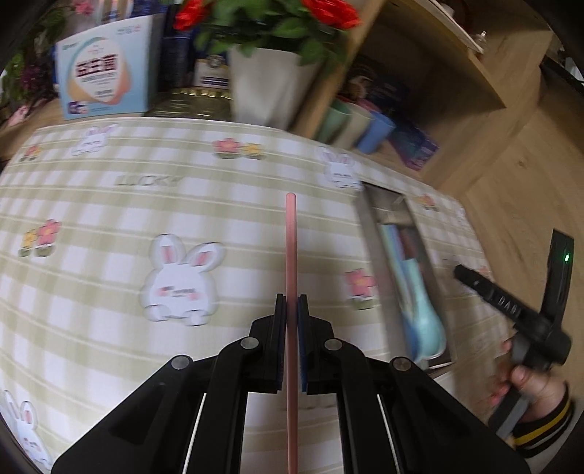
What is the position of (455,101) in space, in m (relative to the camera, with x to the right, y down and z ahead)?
(0.485, -0.414, 0.423)

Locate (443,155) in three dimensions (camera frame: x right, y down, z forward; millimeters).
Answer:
(442, -251, 503)

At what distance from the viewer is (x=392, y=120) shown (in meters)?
0.63

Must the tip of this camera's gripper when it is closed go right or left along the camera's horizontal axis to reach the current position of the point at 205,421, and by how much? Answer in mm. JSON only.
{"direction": "left", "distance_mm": 22}

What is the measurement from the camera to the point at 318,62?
29.3 centimetres

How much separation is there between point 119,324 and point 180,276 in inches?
3.17

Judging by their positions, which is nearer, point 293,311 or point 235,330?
point 293,311

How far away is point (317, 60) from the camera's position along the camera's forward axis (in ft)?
0.74

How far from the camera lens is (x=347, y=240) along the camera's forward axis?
11.65 inches

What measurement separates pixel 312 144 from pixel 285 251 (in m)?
0.23

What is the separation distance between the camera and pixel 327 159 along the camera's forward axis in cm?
37.9

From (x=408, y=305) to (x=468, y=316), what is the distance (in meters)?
0.20

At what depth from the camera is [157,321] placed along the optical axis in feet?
0.55

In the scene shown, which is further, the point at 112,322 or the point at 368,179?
the point at 368,179

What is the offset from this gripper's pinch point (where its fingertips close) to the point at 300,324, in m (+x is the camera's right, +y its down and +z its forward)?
(0.005, 0.002, -0.035)

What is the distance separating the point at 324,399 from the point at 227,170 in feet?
0.99

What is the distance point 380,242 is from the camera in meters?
0.27

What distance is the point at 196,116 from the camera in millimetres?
395

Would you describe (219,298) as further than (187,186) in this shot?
No

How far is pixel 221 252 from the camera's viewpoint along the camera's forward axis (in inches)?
8.94

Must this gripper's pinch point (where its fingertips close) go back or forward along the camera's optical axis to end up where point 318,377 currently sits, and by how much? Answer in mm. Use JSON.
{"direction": "back", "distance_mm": 64}

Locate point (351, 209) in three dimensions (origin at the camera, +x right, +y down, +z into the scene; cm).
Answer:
(9.4, -5.0, 33.4)

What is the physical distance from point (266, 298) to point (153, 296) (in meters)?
0.11

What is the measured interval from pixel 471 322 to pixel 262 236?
40.4 centimetres

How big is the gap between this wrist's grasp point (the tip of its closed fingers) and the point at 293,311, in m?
0.01

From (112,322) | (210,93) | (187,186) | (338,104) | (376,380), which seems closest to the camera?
(376,380)

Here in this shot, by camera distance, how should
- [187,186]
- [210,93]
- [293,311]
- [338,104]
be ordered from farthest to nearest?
[210,93] > [338,104] > [187,186] > [293,311]
